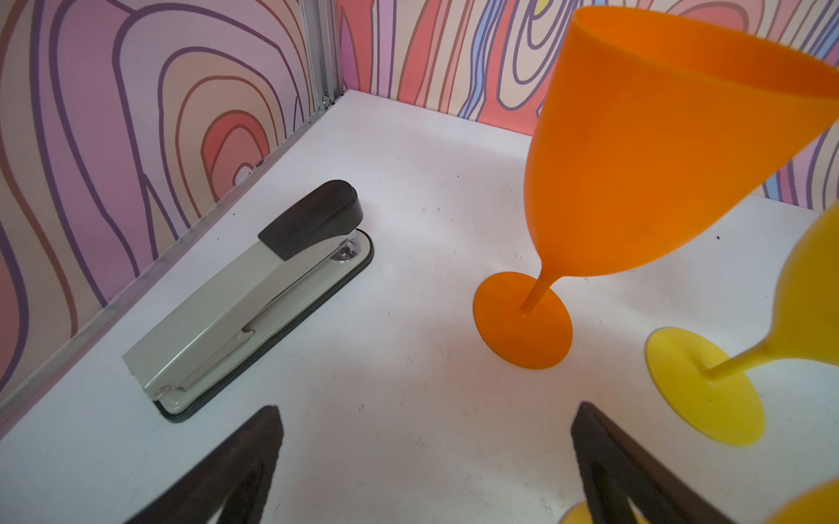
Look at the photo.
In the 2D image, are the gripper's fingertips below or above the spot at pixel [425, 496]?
above
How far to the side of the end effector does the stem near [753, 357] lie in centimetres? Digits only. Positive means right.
20.0
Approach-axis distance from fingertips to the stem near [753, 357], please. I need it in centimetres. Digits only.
6.8
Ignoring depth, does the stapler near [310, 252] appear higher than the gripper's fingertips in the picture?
yes
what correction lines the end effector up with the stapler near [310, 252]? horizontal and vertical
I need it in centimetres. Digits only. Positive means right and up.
(-6.7, 1.0)
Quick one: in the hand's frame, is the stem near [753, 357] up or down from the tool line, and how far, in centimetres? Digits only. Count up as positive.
-4.1
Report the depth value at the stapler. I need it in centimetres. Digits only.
18.0
